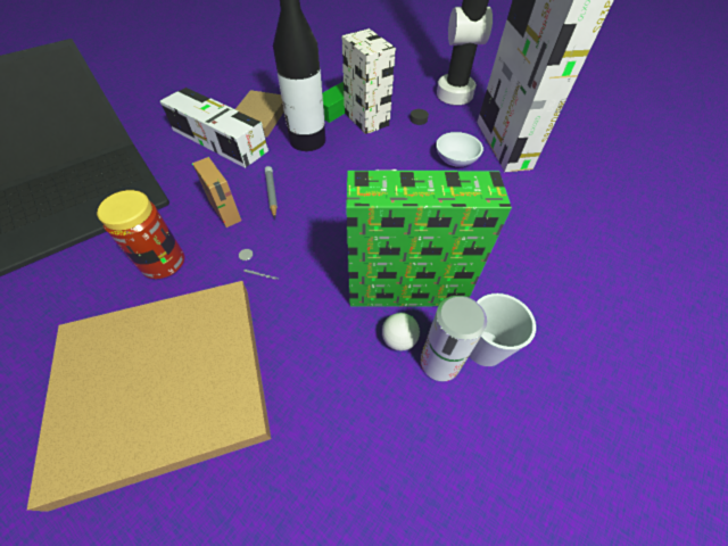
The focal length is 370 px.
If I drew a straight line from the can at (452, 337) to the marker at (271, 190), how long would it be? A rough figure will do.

~17 inches

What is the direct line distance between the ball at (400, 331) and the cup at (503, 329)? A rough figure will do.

~6 inches

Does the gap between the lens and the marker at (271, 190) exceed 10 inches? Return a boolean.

true

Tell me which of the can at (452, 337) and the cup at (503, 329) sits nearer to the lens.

the can

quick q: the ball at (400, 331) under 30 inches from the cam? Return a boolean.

true

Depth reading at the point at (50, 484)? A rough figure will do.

~15 inches

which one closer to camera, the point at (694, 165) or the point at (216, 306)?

the point at (216, 306)

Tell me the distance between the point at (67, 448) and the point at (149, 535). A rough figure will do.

~5 inches

